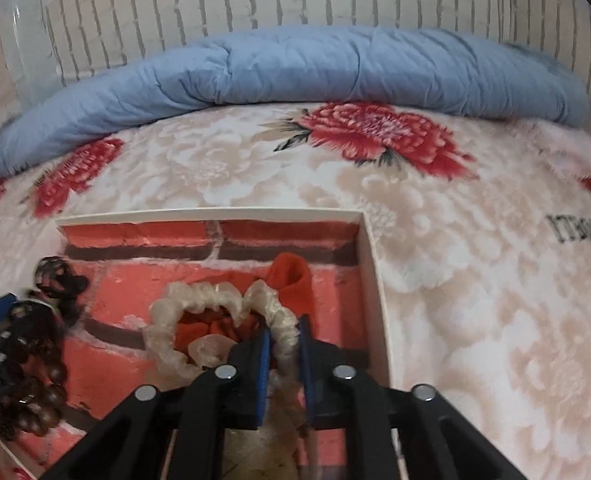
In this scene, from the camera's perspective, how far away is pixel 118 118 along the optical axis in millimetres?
427

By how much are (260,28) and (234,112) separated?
0.993 ft

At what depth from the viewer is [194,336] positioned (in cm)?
11.4

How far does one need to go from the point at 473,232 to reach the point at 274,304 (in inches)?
8.22

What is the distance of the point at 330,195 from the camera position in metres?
0.248

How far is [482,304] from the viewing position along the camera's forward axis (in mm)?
160

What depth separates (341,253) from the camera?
0.205 m

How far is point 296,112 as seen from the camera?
16.67 inches

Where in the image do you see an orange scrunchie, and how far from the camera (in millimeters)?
(290, 280), 150 millimeters

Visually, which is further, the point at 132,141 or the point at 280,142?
the point at 132,141

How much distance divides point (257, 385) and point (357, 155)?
288mm

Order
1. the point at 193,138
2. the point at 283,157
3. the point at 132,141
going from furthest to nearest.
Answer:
the point at 132,141 → the point at 193,138 → the point at 283,157

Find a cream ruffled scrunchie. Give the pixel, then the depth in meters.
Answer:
(213, 302), 0.117 meters

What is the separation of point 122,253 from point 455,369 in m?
0.288

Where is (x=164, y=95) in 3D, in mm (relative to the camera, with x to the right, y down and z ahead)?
(-256, -295, 422)

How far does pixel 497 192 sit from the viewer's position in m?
0.260

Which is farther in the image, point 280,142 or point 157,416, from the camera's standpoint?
point 280,142

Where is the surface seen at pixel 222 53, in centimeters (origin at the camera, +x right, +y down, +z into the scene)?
(-14.1, -38.1, 41.9)

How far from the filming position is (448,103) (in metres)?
0.421
